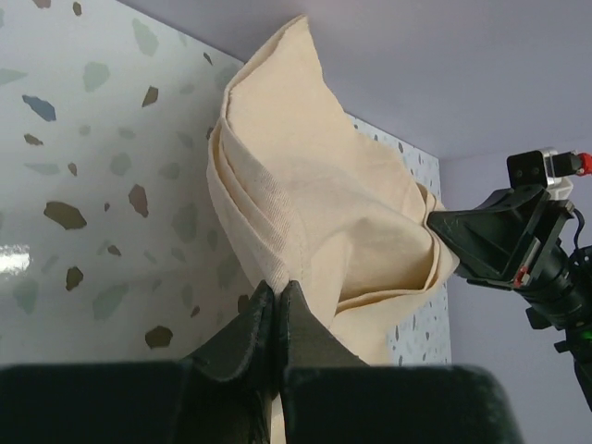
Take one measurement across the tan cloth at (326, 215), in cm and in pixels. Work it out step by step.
Physical size ≈ 20.5 cm
Endpoints: (230, 83), (401, 319)
Size in the image = √((401 - 230)² + (319 - 83)²) = 291 px
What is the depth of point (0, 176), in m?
0.17
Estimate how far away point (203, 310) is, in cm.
25.5
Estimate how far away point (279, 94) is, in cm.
23.6
